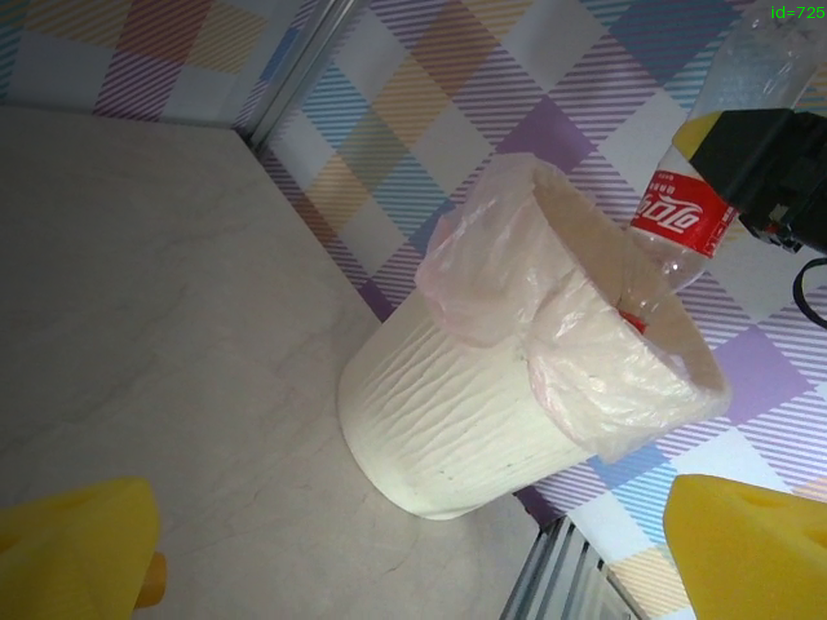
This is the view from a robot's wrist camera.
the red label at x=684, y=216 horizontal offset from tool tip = right by 19.5 cm
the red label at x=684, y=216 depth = 35.3 cm
